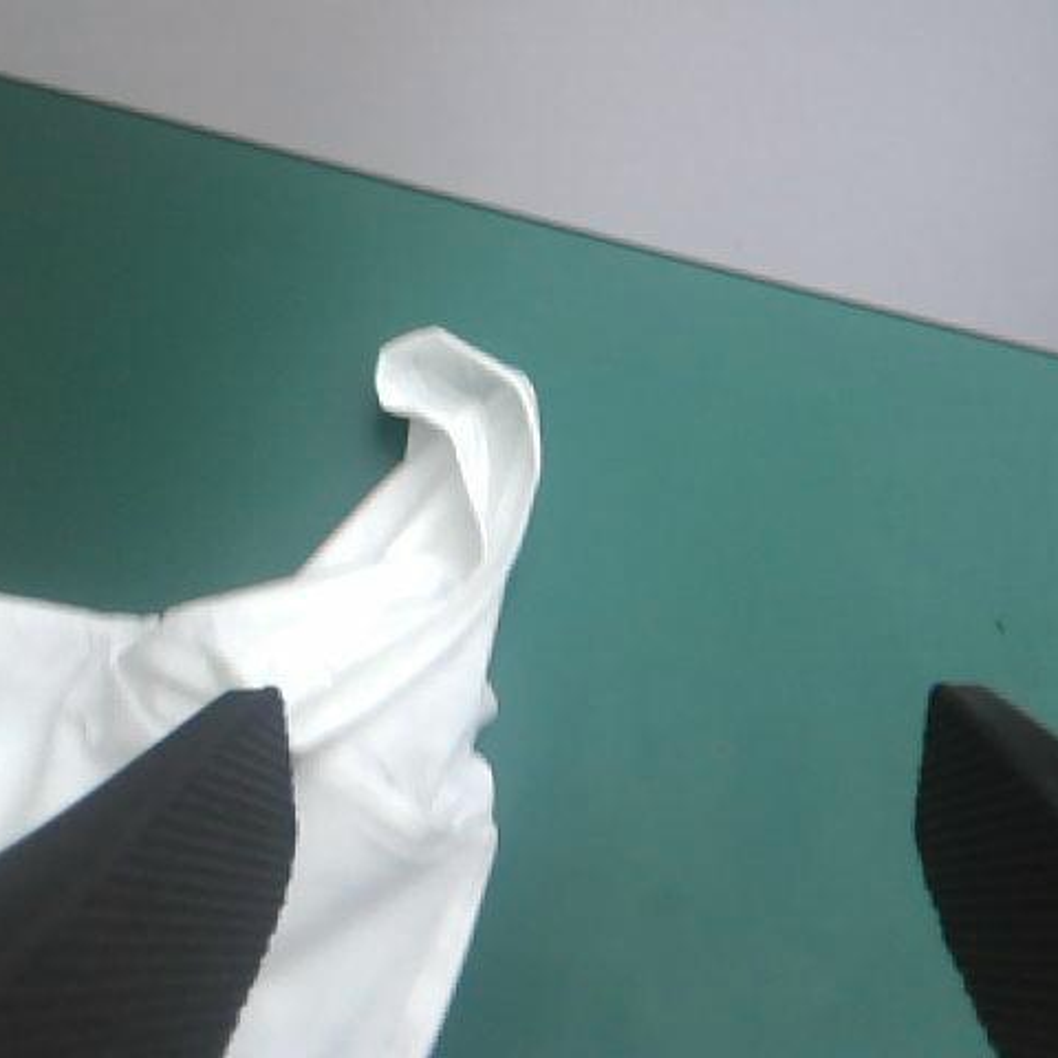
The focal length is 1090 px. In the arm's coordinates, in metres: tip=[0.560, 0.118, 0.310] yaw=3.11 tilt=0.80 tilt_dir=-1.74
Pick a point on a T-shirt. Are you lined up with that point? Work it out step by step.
T-shirt: at (437, 554)
Going straight down, the gripper lands at: (477, 889)
Error right in the picture: about -0.020 m
Error up in the picture: about 0.092 m
Picture right, in the arm's axes = (cos(yaw), sin(yaw)) = (cos(3.11), sin(3.11)) = (-1.000, 0.032)
Picture up, in the arm's axes = (-sin(yaw), cos(yaw)) = (-0.032, -1.000)
Move = error right * picture right + error up * picture up = -0.020 * (-1.000, 0.032) + 0.092 * (-0.032, -1.000) = (0.017, -0.093) m
Target = tip + move = (0.560, 0.118) + (0.017, -0.093) = (0.577, 0.025) m
Distance to move = sqrt(0.017^2 + (-0.093)^2) = 0.095 m
Lined up (within 0.02 m)? 0.095 >= 0.02, so no
